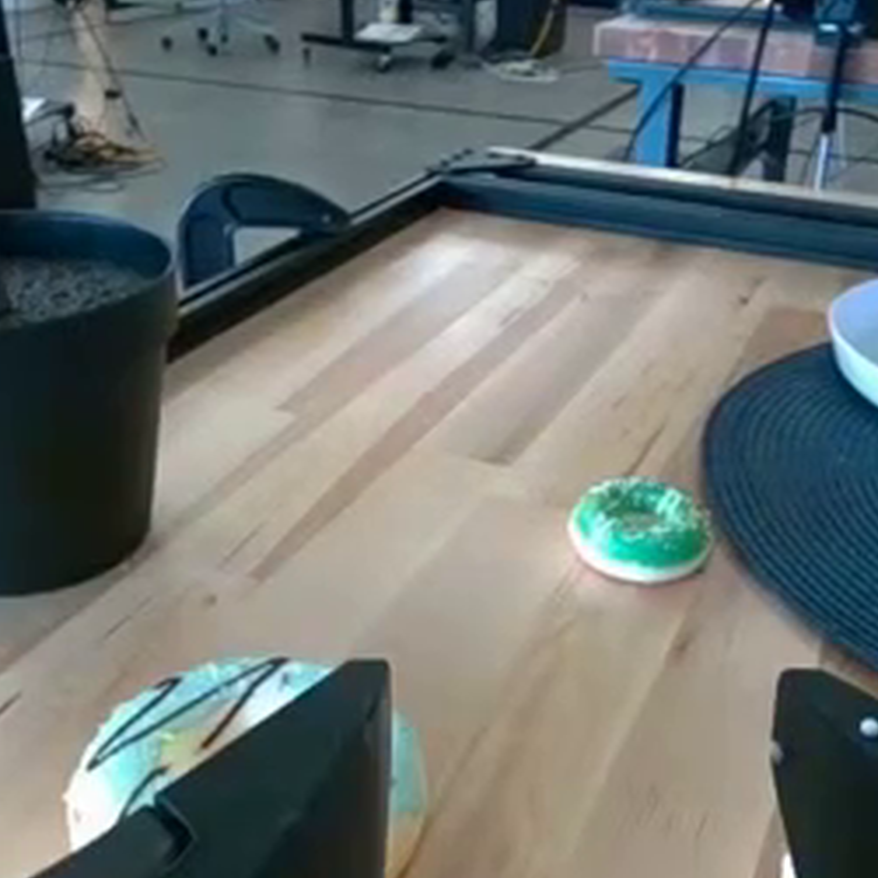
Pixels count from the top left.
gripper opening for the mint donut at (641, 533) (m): 0.05
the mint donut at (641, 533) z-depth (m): 0.39
